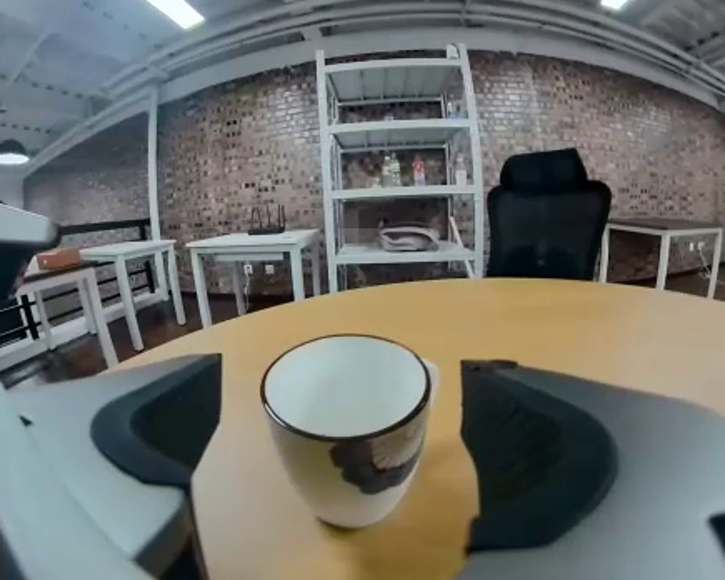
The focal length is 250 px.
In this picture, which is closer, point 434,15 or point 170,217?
point 434,15

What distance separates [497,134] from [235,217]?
2476mm

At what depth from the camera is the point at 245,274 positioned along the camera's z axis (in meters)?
2.25

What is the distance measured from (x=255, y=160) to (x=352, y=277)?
4.567 feet

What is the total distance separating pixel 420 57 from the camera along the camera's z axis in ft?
5.28

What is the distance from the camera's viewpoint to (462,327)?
1.142 feet

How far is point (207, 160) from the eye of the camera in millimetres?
2006

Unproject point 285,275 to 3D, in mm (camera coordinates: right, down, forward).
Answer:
(-689, -117, 2216)

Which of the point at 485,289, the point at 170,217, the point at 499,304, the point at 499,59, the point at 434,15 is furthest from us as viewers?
the point at 170,217

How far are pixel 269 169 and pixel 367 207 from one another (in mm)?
965

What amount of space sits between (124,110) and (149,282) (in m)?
2.29

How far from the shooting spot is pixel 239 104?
1818mm

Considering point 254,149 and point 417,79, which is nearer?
point 417,79

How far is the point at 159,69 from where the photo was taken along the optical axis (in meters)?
1.41

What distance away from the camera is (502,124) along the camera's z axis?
1725 mm

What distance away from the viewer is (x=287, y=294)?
7.454 feet

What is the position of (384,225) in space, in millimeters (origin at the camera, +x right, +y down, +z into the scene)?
(142, -403, 1567)
